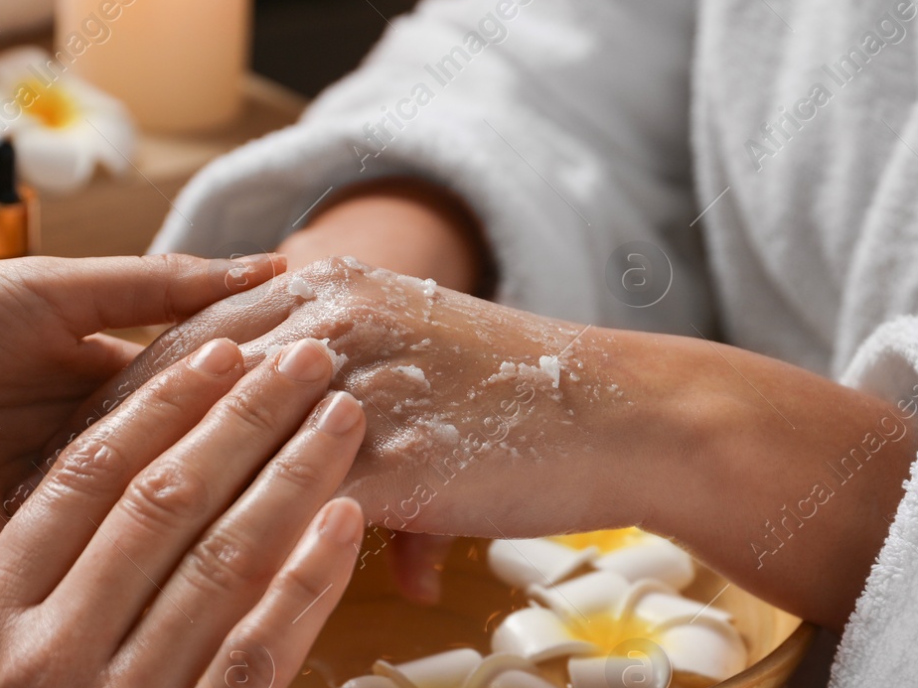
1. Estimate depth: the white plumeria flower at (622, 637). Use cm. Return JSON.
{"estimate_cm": 67.7}
